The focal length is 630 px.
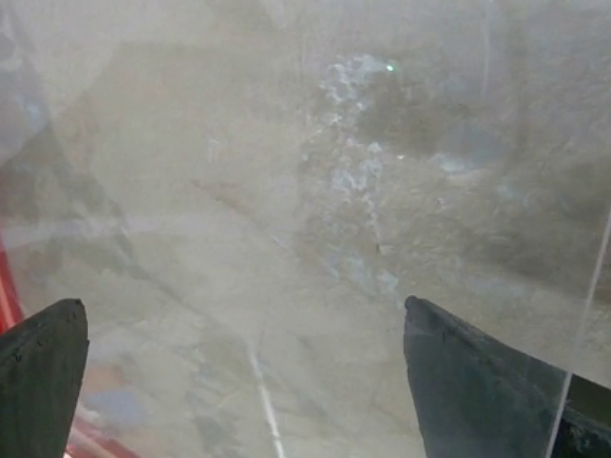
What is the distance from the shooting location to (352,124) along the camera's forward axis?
6.66 inches

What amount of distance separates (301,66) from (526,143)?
62 mm

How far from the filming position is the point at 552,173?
146 millimetres

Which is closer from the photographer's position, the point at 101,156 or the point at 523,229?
the point at 523,229

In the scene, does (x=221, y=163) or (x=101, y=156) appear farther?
(x=101, y=156)

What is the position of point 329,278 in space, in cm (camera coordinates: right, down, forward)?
(0.7, 1.5, 19.9)

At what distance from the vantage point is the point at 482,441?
4.02 inches

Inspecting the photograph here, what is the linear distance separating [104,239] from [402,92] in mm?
158

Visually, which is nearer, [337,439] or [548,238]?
[548,238]

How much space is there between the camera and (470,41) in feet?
0.466

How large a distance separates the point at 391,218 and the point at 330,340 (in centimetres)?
5.6

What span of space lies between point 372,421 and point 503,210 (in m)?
0.095

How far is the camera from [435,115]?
15.5 cm

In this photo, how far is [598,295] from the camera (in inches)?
6.01

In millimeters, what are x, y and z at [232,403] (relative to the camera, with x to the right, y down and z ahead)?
(-31, 73, 262)

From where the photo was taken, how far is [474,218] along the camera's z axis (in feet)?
0.531

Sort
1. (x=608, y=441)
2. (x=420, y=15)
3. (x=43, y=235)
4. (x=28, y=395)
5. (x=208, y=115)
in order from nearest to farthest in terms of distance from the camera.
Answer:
1. (x=608, y=441)
2. (x=28, y=395)
3. (x=420, y=15)
4. (x=208, y=115)
5. (x=43, y=235)

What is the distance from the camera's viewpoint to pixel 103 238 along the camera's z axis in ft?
0.866

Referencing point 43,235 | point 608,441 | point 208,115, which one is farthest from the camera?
point 43,235

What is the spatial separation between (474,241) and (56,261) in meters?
0.213

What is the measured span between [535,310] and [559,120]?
50mm

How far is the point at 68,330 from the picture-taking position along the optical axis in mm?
128

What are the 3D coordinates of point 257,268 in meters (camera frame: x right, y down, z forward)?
(-0.017, 0.014, 0.217)
